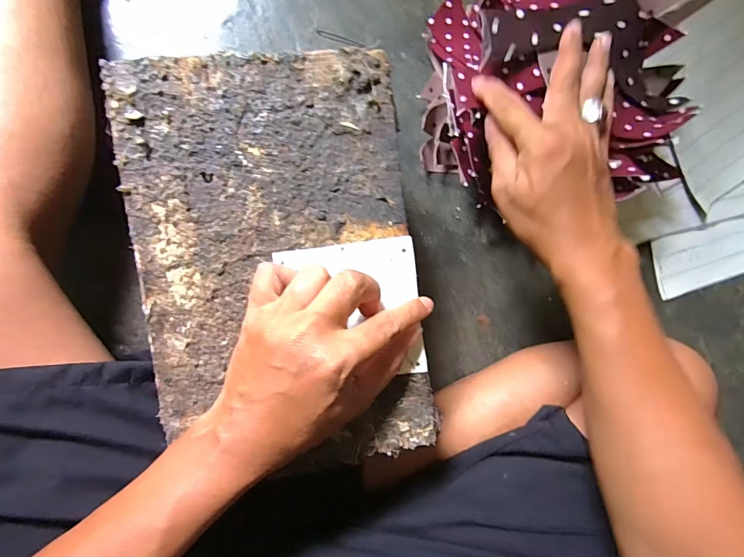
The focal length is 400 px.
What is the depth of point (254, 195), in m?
0.283
